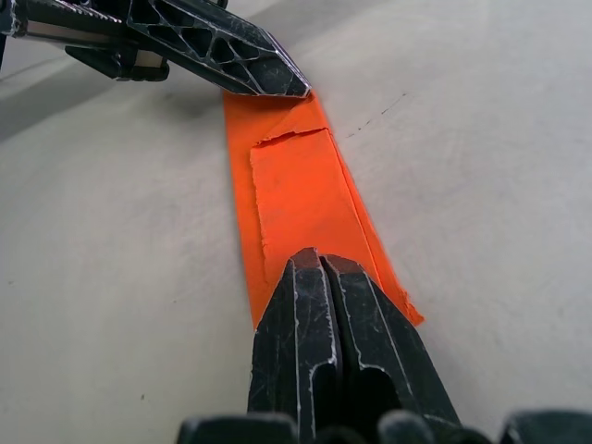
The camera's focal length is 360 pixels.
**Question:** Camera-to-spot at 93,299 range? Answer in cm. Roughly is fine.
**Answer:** Roughly 13 cm.

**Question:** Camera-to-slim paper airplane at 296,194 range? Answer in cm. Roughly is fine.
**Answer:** Roughly 12 cm.

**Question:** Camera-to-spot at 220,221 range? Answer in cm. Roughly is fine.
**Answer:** Roughly 13 cm.

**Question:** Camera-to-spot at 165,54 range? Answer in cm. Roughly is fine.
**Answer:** Roughly 14 cm.

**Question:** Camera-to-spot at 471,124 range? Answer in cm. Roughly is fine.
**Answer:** Roughly 12 cm.

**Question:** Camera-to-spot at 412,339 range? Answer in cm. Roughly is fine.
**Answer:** Roughly 7 cm.

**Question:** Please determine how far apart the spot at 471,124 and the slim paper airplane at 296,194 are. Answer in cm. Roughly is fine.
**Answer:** Roughly 6 cm.

